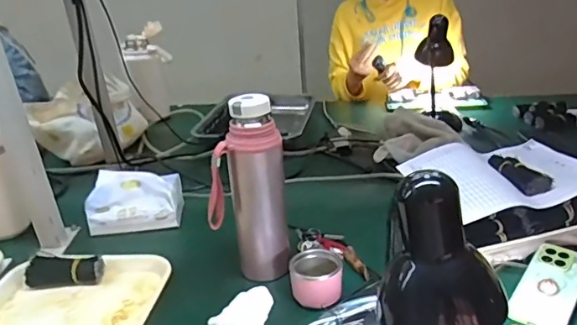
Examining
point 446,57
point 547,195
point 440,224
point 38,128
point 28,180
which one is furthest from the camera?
point 446,57

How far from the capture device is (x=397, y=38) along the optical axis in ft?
5.17

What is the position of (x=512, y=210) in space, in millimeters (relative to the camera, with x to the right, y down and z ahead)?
(342, 72, 717)

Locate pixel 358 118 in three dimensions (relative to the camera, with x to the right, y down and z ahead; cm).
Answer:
(24.2, -14.5, 165.7)

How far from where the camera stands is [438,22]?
1283 mm

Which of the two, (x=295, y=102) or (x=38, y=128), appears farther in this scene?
(x=295, y=102)

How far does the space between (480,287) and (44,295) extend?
0.60 m

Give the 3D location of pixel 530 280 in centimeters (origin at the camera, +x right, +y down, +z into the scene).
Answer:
(32.9, 16.0, 63.2)

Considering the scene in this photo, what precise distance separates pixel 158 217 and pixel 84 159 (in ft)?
1.19

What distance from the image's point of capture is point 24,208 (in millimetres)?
858

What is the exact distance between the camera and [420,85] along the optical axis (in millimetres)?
1486

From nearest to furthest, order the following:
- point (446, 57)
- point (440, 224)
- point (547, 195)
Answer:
1. point (440, 224)
2. point (547, 195)
3. point (446, 57)

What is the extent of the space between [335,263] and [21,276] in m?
0.45

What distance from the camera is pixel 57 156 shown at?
46.91 inches

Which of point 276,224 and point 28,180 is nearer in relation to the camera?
point 276,224

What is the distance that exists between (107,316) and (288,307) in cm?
23.7

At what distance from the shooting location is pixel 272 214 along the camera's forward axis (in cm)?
70.1

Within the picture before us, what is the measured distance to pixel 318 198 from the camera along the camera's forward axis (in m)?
0.93

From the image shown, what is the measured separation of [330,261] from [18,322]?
16.21 inches

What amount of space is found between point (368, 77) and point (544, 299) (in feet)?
3.35

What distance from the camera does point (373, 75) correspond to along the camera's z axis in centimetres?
148.1

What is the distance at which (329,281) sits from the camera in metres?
0.64

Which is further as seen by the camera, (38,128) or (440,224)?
(38,128)
